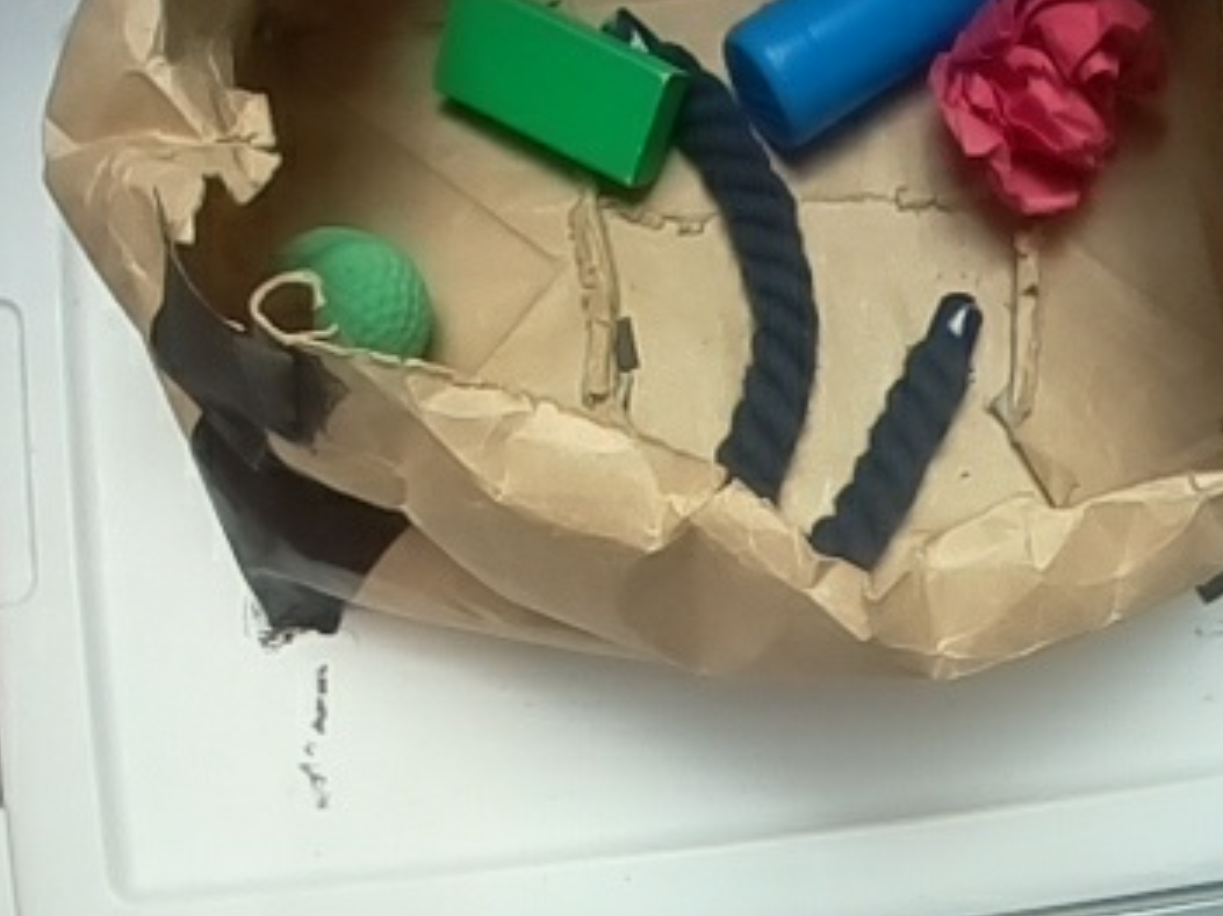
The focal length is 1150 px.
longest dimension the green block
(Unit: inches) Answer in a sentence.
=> My estimate is 2.6 inches.
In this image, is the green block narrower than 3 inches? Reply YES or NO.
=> YES
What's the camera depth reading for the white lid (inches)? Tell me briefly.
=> 11.8 inches.
